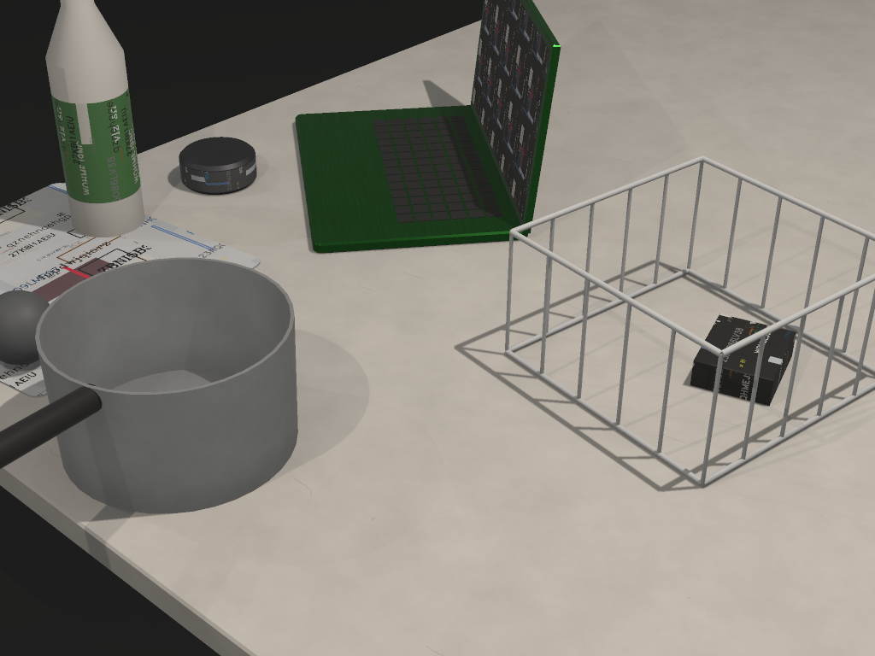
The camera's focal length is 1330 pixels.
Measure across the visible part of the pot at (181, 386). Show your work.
Actual size ≈ 19.1 cm
Edges: (45, 386), (296, 386)
Size in pixels = 296 − 45 = 251 px
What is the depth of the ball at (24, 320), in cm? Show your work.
Actual size ≈ 6.4 cm
Edges: (24, 290), (24, 364)
Size in pixels = 364 − 290 = 74 px
Distance = focal length × actual size / size in pixels = 1330 × 6.4 / 74 = 115.0 cm
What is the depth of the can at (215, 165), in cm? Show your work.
Actual size ≈ 8.2 cm
Edges: (180, 169), (255, 161)
Size in pixels = √((255 − 180)² + (169 − 161)²) = 75 px
Distance = focal length × actual size / size in pixels = 1330 × 8.2 / 75 = 145.4 cm
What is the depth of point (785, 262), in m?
1.361
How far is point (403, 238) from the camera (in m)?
1.375
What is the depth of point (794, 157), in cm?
157.0
